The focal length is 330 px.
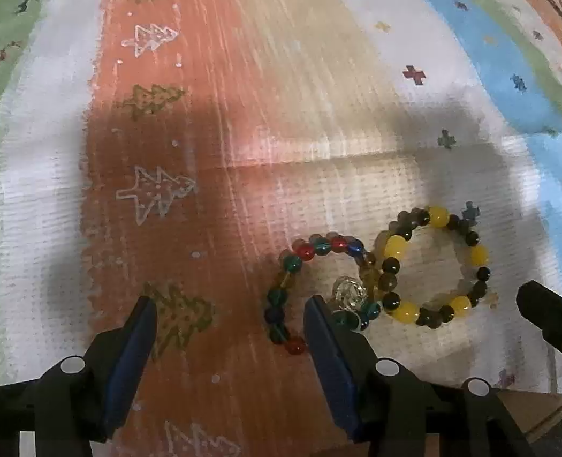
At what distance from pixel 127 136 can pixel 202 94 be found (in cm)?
5.3

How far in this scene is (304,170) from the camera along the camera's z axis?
182 mm

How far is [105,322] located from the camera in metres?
0.139

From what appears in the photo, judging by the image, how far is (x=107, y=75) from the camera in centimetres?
18.3

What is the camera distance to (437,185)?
0.631 ft

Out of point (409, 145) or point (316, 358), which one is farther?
point (409, 145)

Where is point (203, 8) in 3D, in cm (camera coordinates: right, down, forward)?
(-5.6, -17.6, 21.6)

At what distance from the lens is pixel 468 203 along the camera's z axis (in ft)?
0.631

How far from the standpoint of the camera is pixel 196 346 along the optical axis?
0.471ft

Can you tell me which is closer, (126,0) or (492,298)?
(492,298)

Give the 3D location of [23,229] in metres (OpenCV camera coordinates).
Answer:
(-0.144, 0.001, 0.144)

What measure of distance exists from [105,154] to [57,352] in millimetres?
114

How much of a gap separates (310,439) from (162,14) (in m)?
0.302

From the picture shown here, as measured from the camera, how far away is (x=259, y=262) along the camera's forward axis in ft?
0.533

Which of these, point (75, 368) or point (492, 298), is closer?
point (75, 368)

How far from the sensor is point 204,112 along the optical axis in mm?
184

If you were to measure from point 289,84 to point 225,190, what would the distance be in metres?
0.087

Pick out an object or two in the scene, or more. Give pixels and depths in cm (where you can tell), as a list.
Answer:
- multicoloured bracelet (312, 290)
- bedspread (10, 191): 14.8 cm
- yellow-and-dark bracelet (435, 269)
